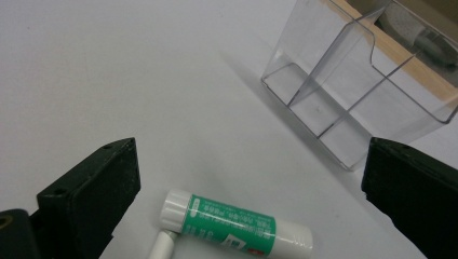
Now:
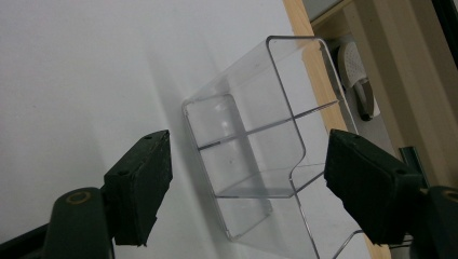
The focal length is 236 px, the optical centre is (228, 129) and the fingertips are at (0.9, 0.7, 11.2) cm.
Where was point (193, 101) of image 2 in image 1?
[268, 76]
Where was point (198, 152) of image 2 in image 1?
[287, 110]
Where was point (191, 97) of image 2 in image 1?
[264, 73]
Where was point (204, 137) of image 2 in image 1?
[286, 96]
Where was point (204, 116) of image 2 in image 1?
[280, 82]
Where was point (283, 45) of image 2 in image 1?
out of view
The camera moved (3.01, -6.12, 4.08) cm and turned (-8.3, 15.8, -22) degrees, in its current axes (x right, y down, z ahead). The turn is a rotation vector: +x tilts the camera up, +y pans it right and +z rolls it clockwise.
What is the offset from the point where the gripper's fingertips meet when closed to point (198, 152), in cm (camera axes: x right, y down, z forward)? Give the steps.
Match in image 1: (287, 110)
Lens distortion: small
Corrected for the turn = (287, 110) rotated by (8.3, -15.8, 22) degrees = (232, 88)
Parallax in y = 88 - 152 = -64 px
Pixels from centre = 88 - 129 = -41 px
Depth = (focal length · move down - pixels from centre · move ahead) / parallax = (236 · (-6.12) - (-41) · 4.08) / (-64) = (-1444.32 - (-167.28)) / (-64) = -1277.04 / (-64) = 20.0 cm
Right of the camera = (x - centre x) · depth / focal length = (198 - 228) · 20.0 / 236 = -2.5 cm
Down from the camera = (y - centre y) · depth / focal length = (152 - 129) · 20.0 / 236 = 1.9 cm
From the fingertips = (right, down, depth) - fingertips = (-2.5, 1.9, 20.0) - (0.9, 0.7, 11.2) = (-3.4, 1.2, 8.8) cm
Between the fingers? no
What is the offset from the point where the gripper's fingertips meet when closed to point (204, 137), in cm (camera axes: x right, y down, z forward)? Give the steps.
Match in image 1: (286, 96)
Lens distortion: small
Corrected for the turn = (286, 96) rotated by (8.3, -15.8, 22) degrees = (236, 75)
Parallax in y = 75 - 137 = -62 px
Pixels from centre = 75 - 129 = -54 px
Depth = (focal length · move down - pixels from centre · move ahead) / parallax = (236 · (-6.12) - (-54) · 4.08) / (-62) = (-1444.32 - (-220.32)) / (-62) = -1224 / (-62) = 19.7 cm
Right of the camera = (x - centre x) · depth / focal length = (204 - 228) · 19.7 / 236 = -2.0 cm
Down from the camera = (y - centre y) · depth / focal length = (137 - 129) · 19.7 / 236 = 0.7 cm
From the fingertips = (right, down, depth) - fingertips = (-2.0, 0.7, 19.7) - (0.9, 0.7, 11.2) = (-2.9, 0.0, 8.5) cm
Between the fingers? no
